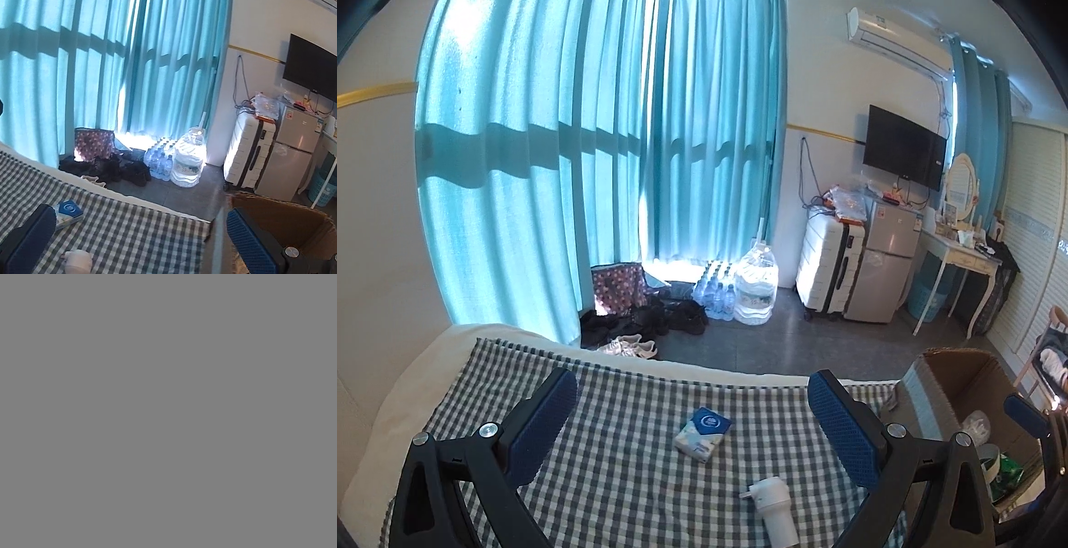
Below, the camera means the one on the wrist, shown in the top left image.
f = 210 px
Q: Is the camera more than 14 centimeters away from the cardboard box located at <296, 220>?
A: yep
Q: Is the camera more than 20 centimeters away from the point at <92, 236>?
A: yep
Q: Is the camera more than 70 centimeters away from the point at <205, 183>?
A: yep
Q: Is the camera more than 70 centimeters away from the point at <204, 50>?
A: yep
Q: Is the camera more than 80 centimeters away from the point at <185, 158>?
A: yep
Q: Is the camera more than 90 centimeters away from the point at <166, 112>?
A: yep
